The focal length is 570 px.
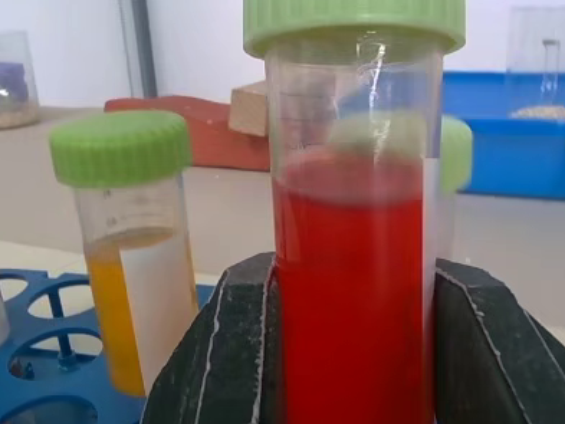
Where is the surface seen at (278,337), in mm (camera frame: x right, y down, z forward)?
(0, 17, 77)

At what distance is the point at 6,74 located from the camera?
70.2cm

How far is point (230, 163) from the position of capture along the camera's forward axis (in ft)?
1.586

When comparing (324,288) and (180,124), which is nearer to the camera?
(324,288)

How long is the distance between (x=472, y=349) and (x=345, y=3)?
1.83 inches

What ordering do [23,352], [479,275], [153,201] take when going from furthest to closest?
[23,352] > [153,201] > [479,275]

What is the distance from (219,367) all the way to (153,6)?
1025 mm

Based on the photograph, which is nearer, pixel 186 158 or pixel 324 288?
pixel 324 288

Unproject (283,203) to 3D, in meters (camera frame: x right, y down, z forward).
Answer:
(0.000, -0.001, 0.083)

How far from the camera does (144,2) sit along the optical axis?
3.256 feet

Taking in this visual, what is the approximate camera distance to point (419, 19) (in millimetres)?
72

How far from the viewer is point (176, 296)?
0.150m

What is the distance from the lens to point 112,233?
0.141 meters

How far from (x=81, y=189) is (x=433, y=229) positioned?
8.9 centimetres

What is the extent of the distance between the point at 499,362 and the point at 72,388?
12.9 cm

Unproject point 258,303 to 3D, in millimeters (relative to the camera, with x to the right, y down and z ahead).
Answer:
(-3, 12, 77)

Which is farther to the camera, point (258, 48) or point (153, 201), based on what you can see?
point (153, 201)

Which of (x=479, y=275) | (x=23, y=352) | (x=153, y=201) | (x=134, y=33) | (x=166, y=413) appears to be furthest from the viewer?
(x=134, y=33)

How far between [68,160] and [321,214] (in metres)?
0.079

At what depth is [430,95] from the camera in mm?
79

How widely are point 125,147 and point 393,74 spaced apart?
77 millimetres

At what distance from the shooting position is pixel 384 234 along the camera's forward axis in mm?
77

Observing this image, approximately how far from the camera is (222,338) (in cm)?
6.9
